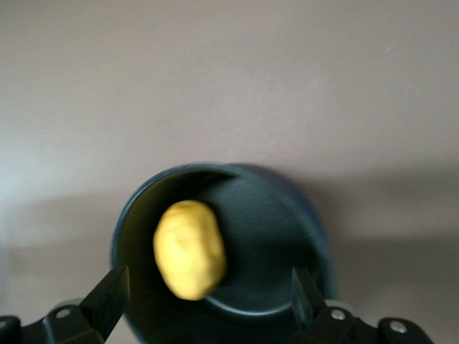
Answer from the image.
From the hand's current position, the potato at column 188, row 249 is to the left.
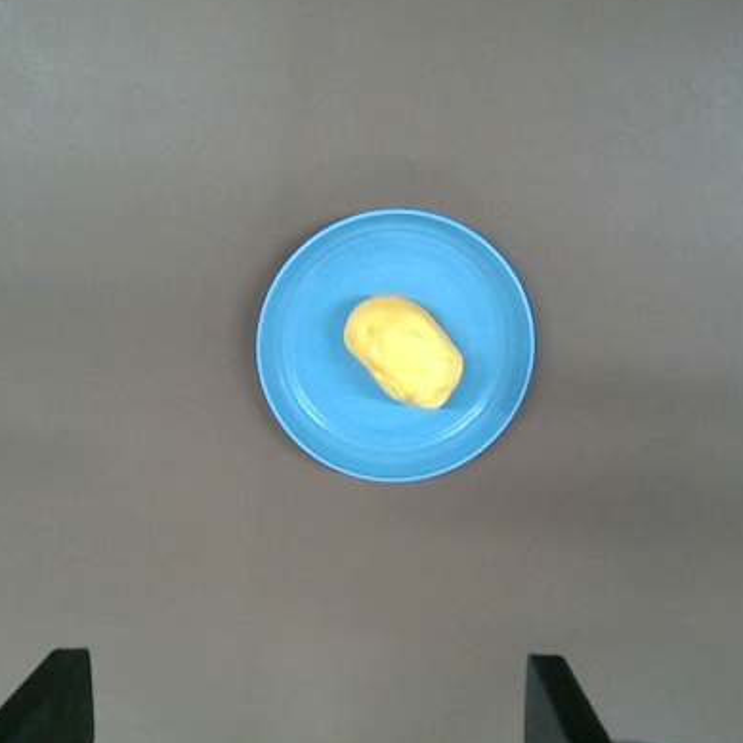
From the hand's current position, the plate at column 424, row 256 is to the right.
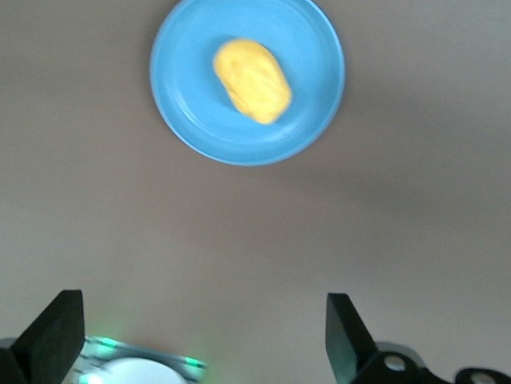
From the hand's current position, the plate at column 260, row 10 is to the right.
